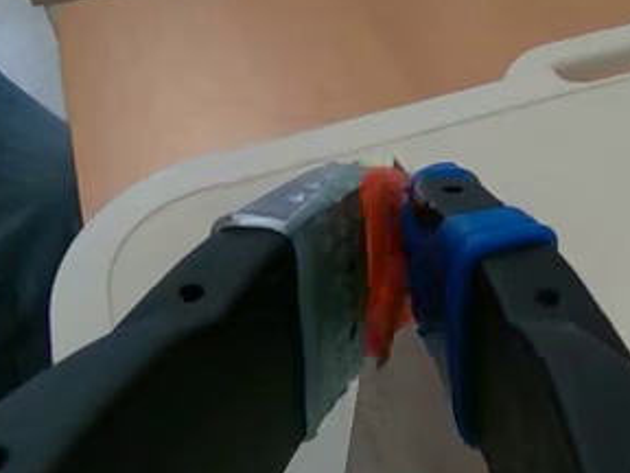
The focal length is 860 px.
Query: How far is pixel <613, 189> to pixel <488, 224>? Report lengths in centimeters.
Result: From pixel <613, 189> to pixel <488, 224> it is 23.9 centimetres.
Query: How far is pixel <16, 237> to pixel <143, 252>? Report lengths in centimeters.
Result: From pixel <16, 237> to pixel <143, 252> it is 71.0 centimetres.
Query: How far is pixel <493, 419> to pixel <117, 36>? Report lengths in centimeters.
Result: From pixel <493, 419> to pixel <117, 36> it is 73.7 centimetres.
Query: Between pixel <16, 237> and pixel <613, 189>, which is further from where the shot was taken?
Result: For pixel <613, 189> versus pixel <16, 237>, the deeper object is pixel <16, 237>.
